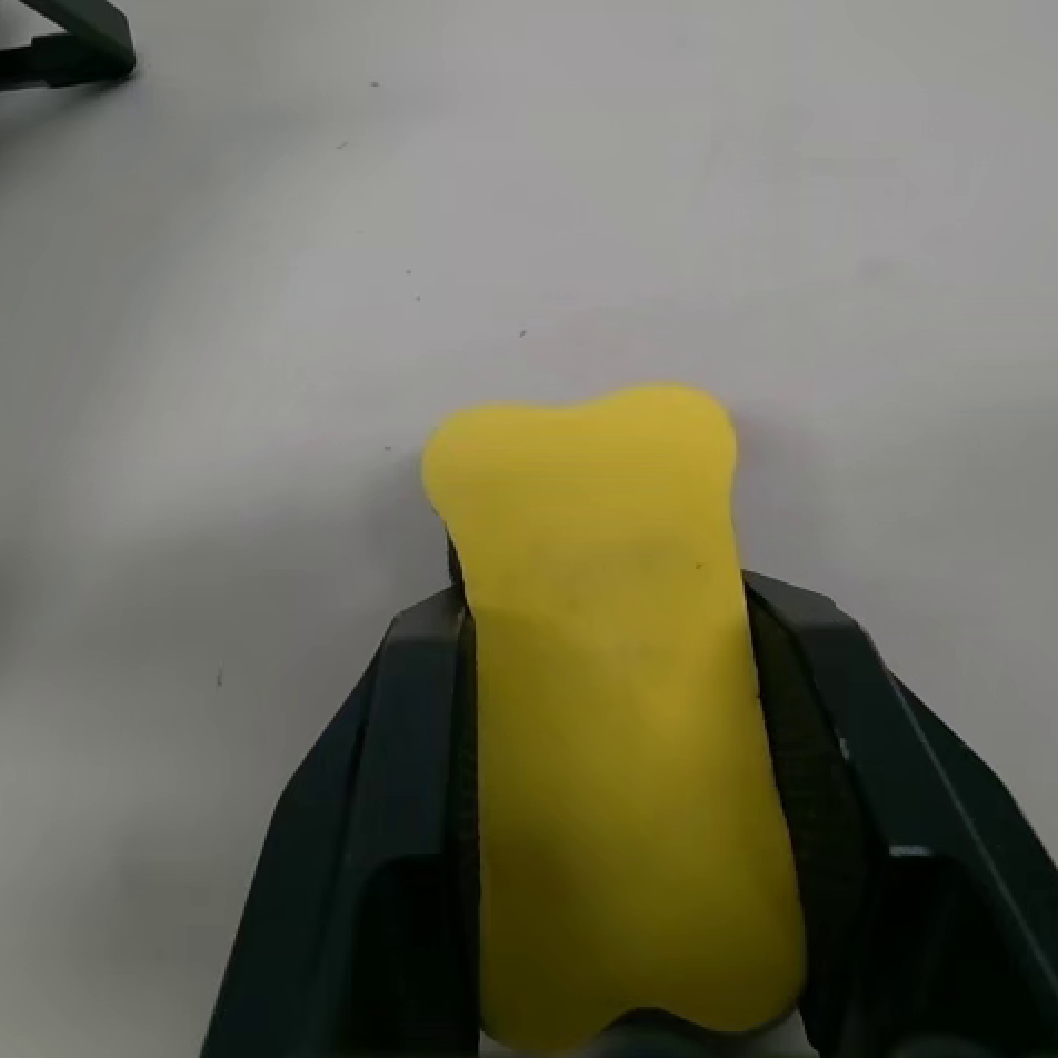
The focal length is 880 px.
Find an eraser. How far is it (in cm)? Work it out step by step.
Pixel: (610, 734)
Edge pixels: (581, 402), (647, 1006)
Size in pixels = √((647 - 581)² + (1006 - 402)²) = 608 px
True size ≈ 6.3 cm
Depth = focal length × true size / size in pixels = 880 × 6.3 / 608 = 9.1 cm
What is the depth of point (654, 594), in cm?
9.1
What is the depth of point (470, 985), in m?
0.07
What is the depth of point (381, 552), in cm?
12.2
